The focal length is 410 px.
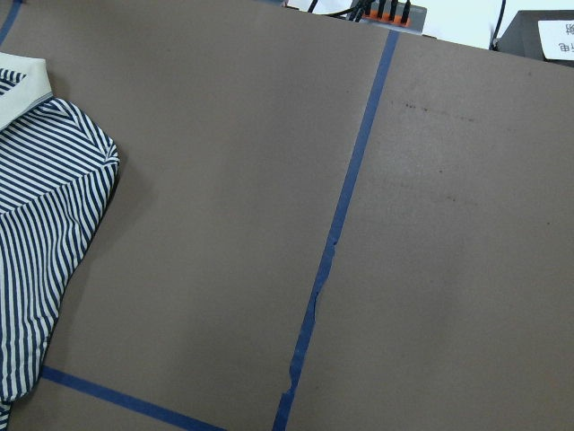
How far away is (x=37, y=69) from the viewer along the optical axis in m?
0.411

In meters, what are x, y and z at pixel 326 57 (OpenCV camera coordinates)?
(0.038, -0.156, 0.412)

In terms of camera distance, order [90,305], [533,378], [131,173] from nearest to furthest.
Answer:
1. [533,378]
2. [90,305]
3. [131,173]

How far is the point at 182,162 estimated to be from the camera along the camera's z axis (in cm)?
39.5

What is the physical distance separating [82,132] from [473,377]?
41.5 cm

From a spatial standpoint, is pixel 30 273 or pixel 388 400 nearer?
pixel 388 400

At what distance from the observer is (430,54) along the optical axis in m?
0.406

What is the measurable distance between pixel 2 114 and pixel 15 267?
0.153 meters

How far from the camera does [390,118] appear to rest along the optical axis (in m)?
0.392

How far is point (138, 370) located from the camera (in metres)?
0.349

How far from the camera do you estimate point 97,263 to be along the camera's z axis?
1.239 ft

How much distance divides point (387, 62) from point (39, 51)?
14.26 inches

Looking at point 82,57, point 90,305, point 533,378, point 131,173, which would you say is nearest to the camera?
point 533,378

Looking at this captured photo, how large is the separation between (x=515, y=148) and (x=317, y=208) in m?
0.188

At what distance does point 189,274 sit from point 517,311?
0.916 feet

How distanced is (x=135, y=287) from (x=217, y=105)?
18.8 centimetres

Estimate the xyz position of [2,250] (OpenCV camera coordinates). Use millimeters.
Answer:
(-269, 34, 389)

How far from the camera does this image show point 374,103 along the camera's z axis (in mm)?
397

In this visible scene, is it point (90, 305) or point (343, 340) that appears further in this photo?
point (90, 305)

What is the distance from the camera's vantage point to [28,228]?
1.276 feet

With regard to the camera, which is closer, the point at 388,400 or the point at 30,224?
the point at 388,400

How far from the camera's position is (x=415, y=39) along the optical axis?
411 mm

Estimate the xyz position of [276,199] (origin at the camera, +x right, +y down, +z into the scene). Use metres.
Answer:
(-0.010, -0.013, 0.379)
